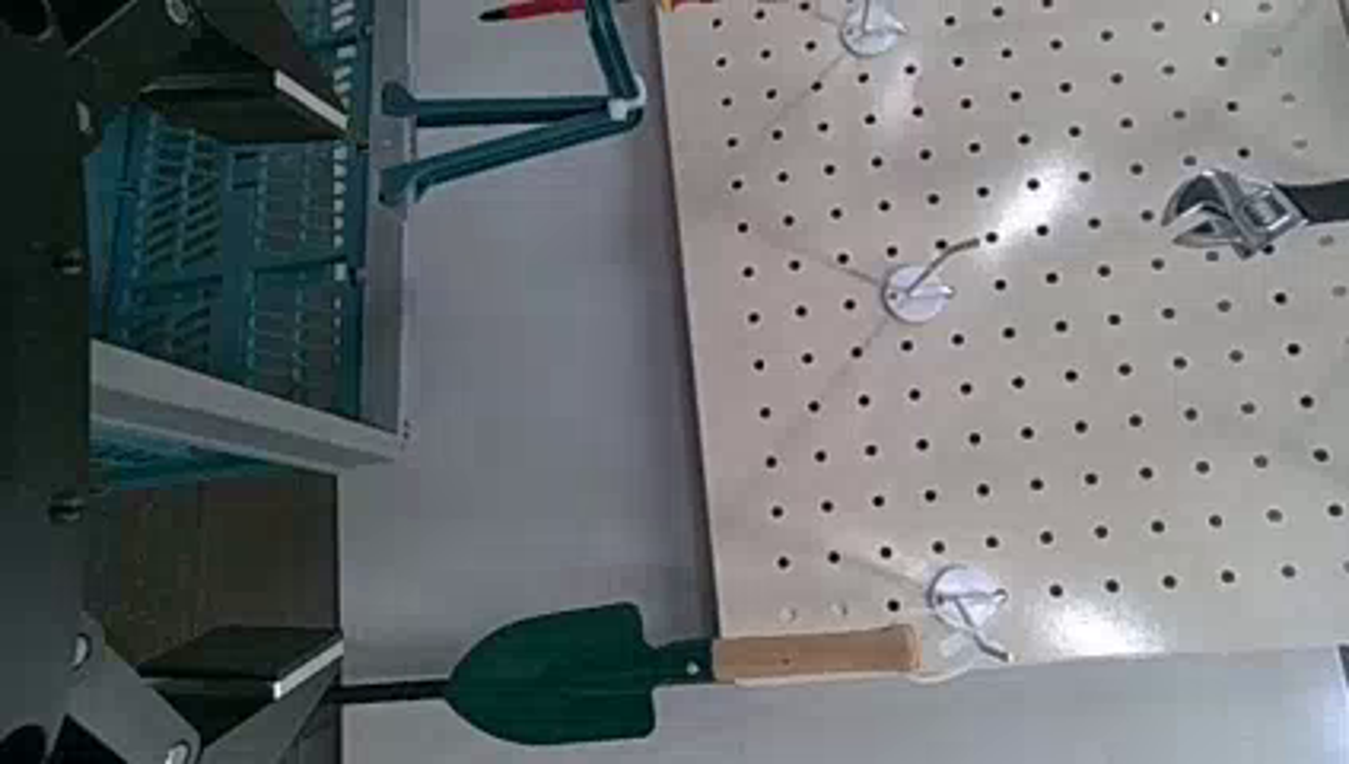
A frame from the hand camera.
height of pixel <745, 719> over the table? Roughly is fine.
0 cm
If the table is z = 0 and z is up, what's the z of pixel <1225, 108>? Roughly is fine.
3 cm
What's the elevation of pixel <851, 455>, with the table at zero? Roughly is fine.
3 cm
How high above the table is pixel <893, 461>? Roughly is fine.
3 cm
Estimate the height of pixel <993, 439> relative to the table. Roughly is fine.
3 cm
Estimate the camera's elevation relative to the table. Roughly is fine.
44 cm
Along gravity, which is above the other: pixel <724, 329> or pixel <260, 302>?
Pixel <260, 302>
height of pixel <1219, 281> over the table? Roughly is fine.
3 cm
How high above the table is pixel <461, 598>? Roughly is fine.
0 cm
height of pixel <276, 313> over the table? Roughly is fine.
17 cm
